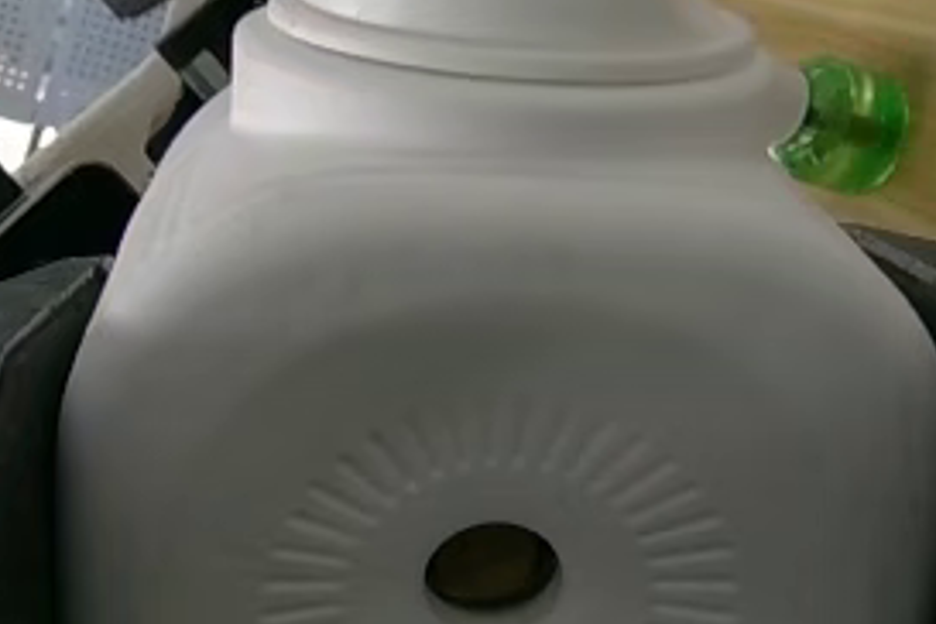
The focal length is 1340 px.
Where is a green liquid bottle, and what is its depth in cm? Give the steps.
Location: (852, 138)
Opposite edges: (826, 186), (867, 69)
Apparent size = sqrt((867 - 826)^2 + (186 - 69)^2) = 124 px
True size ≈ 4.4 cm
Depth = focal length * true size / apparent size = 1340 * 4.4 / 124 = 47.5 cm
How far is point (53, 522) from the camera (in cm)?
8.2
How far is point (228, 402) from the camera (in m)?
0.08
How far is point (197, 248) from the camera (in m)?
0.08
